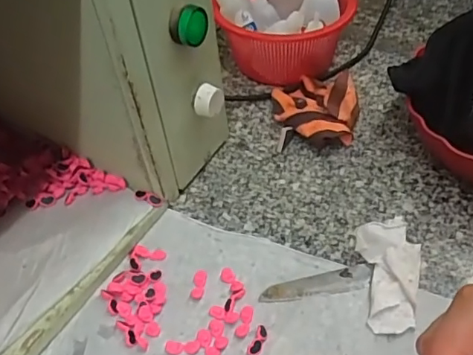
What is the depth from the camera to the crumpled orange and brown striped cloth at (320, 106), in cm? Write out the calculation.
Opposite edges: (270, 97), (358, 97)
Real span across the line of sight ≈ 8.6 cm
Span in the image = 358 − 270 = 88 px
Focal length ≈ 530 px
Depth = focal length × real span ÷ span in the image = 530 × 8.6 ÷ 88 = 51.8 cm
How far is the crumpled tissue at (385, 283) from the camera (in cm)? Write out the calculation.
Opposite edges: (383, 221), (401, 334)
Real span across the line of sight ≈ 8.7 cm
Span in the image = √((401 − 383)² + (334 − 221)²) = 114 px
Depth = focal length × real span ÷ span in the image = 530 × 8.7 ÷ 114 = 40.4 cm
